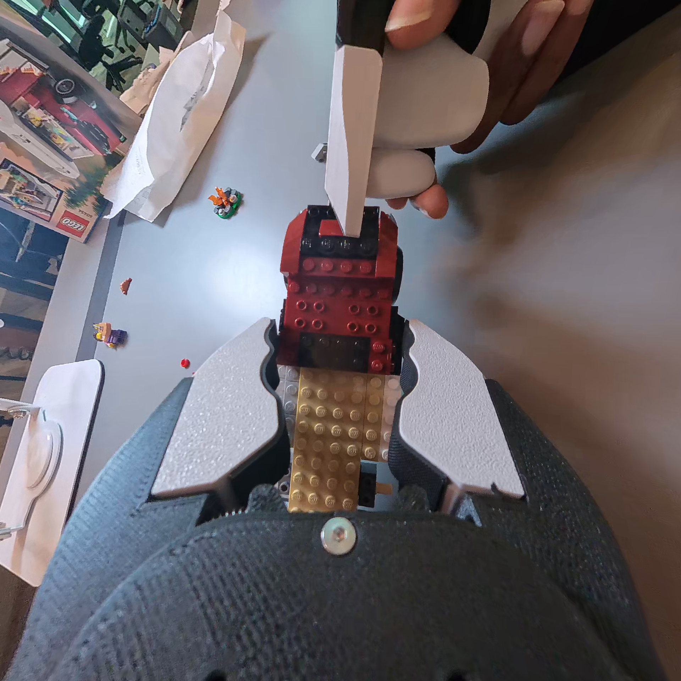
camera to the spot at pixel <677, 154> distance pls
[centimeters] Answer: Roughly 13.3 cm from the viewpoint.
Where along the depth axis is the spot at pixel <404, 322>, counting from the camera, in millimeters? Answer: 133 mm or so.
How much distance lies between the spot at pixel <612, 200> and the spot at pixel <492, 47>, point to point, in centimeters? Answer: Best guess: 9.1 cm.
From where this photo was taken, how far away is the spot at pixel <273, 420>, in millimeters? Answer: That's 76 mm.
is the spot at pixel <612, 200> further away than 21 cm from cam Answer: no
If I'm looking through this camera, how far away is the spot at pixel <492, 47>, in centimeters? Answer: Roughly 12.3 cm.
